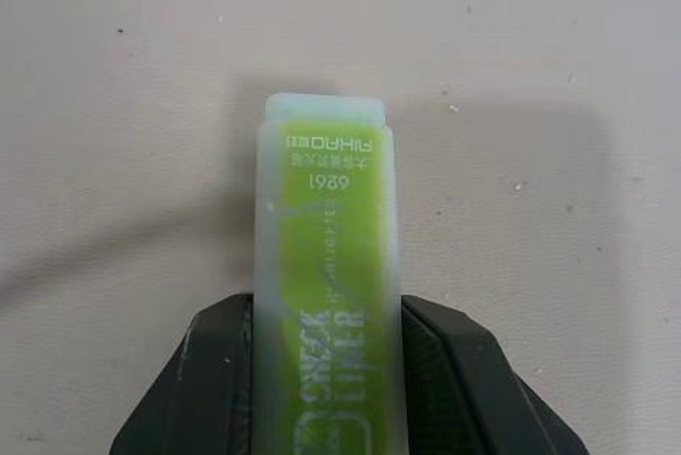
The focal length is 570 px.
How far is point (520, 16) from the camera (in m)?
0.129
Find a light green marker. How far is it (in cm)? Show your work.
Position in the image: (326, 354)
Edges: (257, 353), (400, 353)
Size in the image = 400 - 257 = 143 px
Actual size ≈ 2.2 cm
Depth = focal length * actual size / size in the image = 570 * 2.2 / 143 = 8.8 cm
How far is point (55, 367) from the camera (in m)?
0.101
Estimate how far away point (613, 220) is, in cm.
11.9
